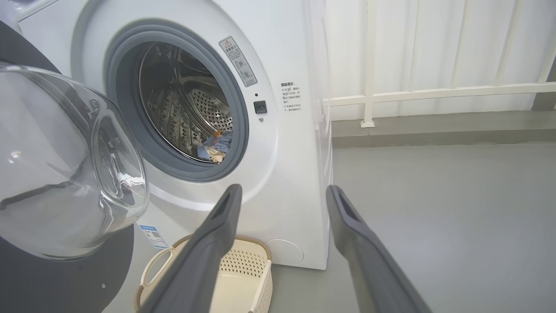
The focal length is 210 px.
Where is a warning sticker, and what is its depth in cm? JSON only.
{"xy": [230, 48], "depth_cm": 33.6}
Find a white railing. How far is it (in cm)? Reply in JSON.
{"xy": [367, 98], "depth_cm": 101.4}
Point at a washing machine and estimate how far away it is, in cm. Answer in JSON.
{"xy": [207, 66], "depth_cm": 35.5}
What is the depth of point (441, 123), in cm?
98.7
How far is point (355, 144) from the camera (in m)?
1.06
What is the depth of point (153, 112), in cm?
56.1
